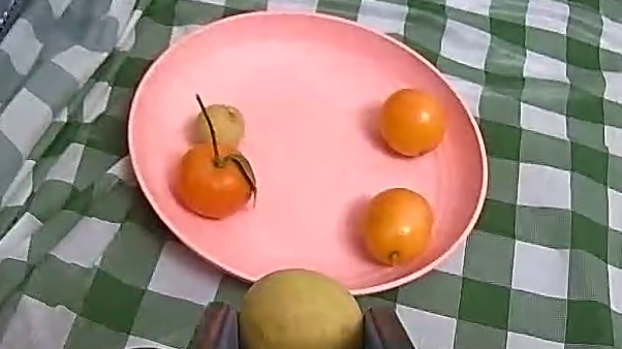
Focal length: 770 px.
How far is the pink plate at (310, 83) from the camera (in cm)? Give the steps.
True span ≈ 19.8 cm
Edges: (129, 129), (485, 170)
Apparent span = √((485 − 129)² + (170 − 129)²) = 358 px
Distance = focal length × true span ÷ apparent span = 770 × 19.8 ÷ 358 = 42.6 cm
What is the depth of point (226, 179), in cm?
38.1
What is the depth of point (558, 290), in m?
0.402
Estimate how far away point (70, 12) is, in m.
0.449
